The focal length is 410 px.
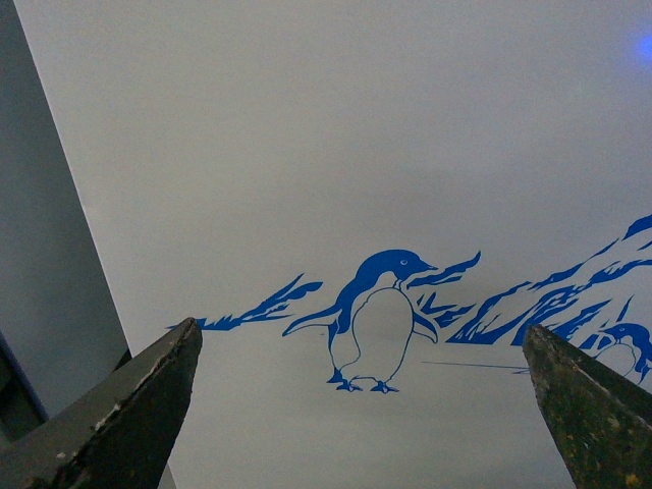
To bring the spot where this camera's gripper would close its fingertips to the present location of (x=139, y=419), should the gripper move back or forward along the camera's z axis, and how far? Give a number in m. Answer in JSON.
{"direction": "back", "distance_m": 0.029}

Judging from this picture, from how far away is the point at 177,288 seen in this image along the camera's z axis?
0.887 feet

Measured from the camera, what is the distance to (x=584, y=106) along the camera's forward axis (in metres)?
0.199

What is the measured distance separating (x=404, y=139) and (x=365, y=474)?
0.299 meters

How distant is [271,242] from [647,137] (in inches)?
8.15

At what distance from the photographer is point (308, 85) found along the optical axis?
20.1 cm

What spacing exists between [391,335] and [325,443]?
0.133m

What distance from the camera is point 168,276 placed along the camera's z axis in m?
0.266

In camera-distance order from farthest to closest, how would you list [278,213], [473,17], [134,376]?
1. [278,213]
2. [473,17]
3. [134,376]

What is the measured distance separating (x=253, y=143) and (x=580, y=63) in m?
0.164

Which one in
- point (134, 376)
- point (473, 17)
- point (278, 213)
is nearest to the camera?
point (134, 376)

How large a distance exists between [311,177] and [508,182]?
0.107m

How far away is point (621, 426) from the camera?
0.071 m

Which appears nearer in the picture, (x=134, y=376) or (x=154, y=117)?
(x=134, y=376)

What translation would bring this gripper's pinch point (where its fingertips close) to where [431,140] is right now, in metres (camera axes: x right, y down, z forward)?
(0.046, -0.079, 0.108)

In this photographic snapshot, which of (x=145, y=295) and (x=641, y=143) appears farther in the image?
(x=145, y=295)

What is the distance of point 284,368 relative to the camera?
29.9 cm

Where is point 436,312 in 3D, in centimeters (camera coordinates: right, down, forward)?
(7.2, 4.0, 26.4)

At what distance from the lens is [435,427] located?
12.67 inches

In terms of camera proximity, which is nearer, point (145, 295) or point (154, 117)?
point (154, 117)

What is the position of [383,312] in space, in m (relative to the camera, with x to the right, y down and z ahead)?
(0.038, 0.040, 0.266)

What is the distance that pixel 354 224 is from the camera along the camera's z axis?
23.6cm

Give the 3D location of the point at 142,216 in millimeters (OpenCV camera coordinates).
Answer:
(-111, -21, 246)

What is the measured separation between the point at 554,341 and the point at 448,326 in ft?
0.602

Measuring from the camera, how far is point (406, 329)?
0.891 feet

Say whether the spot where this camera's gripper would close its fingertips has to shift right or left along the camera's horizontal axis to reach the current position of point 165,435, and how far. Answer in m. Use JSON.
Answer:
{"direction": "left", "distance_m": 0.042}

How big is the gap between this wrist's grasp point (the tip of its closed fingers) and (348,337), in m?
0.181
